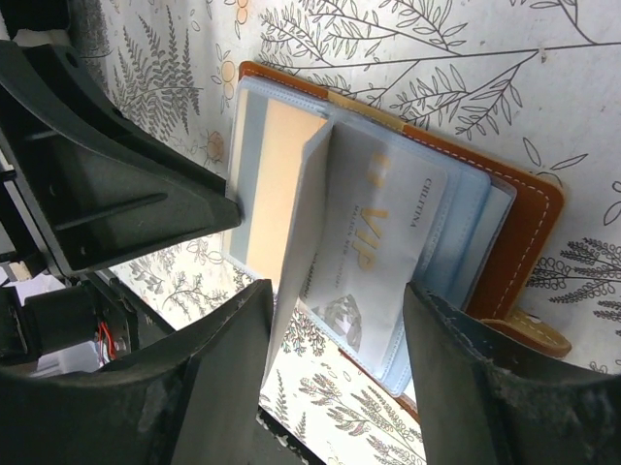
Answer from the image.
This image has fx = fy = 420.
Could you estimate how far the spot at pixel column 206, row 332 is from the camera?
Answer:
9.6 centimetres
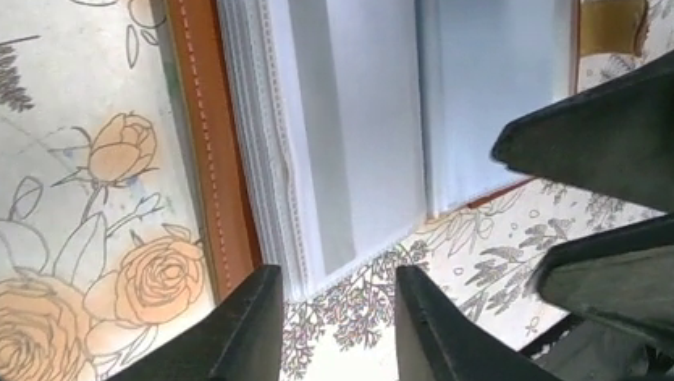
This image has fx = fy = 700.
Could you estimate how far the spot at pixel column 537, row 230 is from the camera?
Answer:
30.3 centimetres
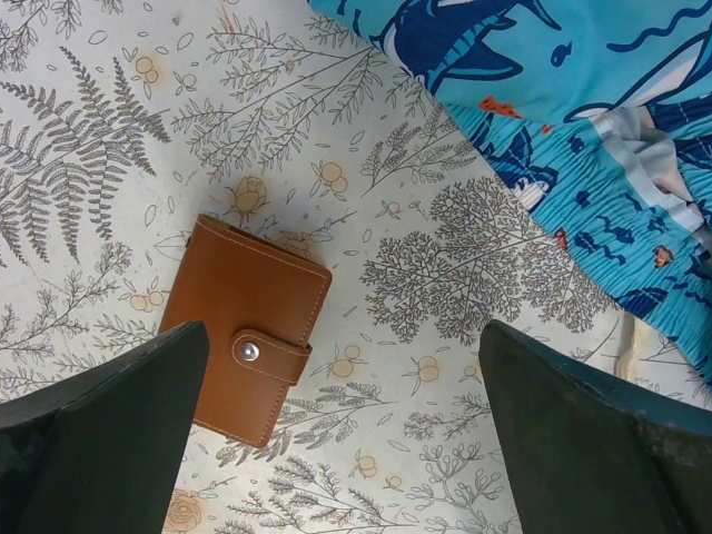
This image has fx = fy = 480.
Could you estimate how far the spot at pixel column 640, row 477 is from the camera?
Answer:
6.9 centimetres
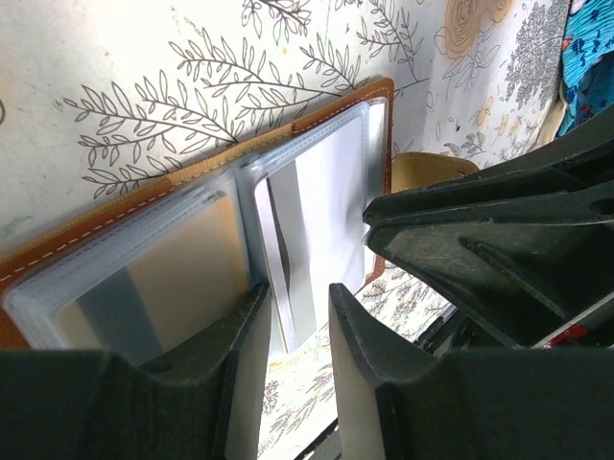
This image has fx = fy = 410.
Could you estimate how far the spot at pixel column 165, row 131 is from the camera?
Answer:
10.6 centimetres
